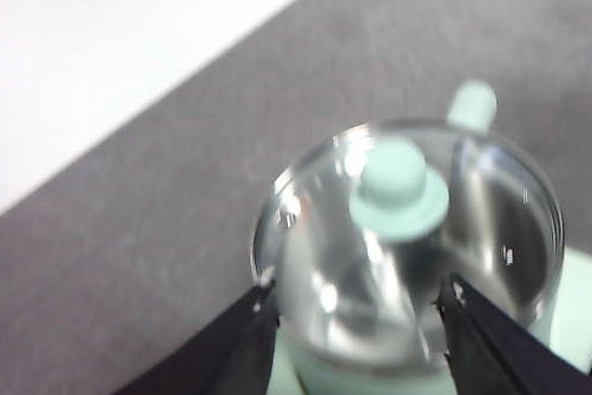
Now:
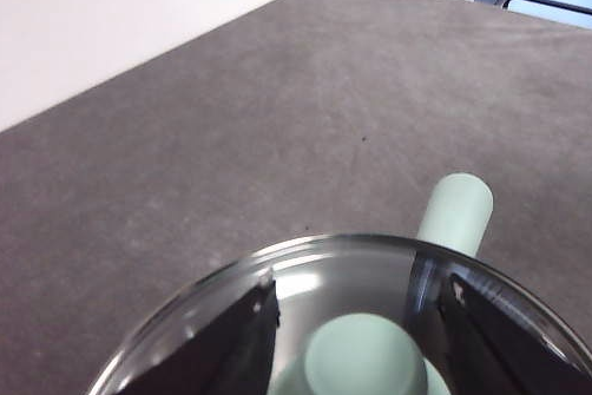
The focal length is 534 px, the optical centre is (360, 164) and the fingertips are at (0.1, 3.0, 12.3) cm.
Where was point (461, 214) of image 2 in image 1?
[472, 110]
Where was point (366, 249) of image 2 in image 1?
[401, 132]
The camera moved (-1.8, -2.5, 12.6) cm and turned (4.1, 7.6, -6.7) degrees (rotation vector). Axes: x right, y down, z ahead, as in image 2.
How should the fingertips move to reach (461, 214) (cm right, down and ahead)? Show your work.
Match in image 1: (472, 110)
Lens distortion: small
Corrected for the turn = (472, 110) rotated by (-4.1, -7.6, 6.7) degrees = (403, 158)
Parallax in x = 403 - 461 = -58 px
Pixels from centre = 403 - 360 = 43 px
Depth = (focal length * move right - pixels from centre * move ahead) / parallax = (534 * (-1.8) - 43 * 12.6) / (-58) = (-961.2 - 541.8) / (-58) = -1503 / (-58) = 25.9 cm
Right of the camera = (x - centre x) * depth / focal length = (461 - 360) * 25.9 / 534 = 4.9 cm
Down from the camera = (y - centre y) * depth / focal length = (214 - 164) * 25.9 / 534 = 2.4 cm
From the fingertips = (right, down, depth) - fingertips = (4.9, 2.4, 25.9) - (0.1, 3.0, 12.3) = (4.8, -0.6, 13.6) cm
If I closed now, would that point be between the fingertips? no
